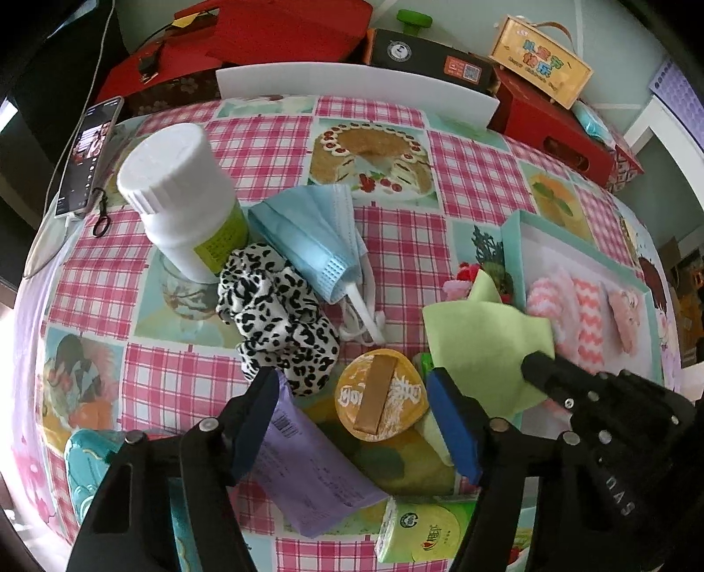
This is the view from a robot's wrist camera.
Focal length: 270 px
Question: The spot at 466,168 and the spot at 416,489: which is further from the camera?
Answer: spot at 466,168

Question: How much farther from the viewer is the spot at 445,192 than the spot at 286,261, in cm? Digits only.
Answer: 5.6

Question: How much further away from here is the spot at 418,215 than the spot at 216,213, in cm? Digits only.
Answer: 8.5

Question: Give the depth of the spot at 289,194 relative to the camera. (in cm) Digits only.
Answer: 17.5

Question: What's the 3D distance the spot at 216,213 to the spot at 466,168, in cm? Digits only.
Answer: 23.9

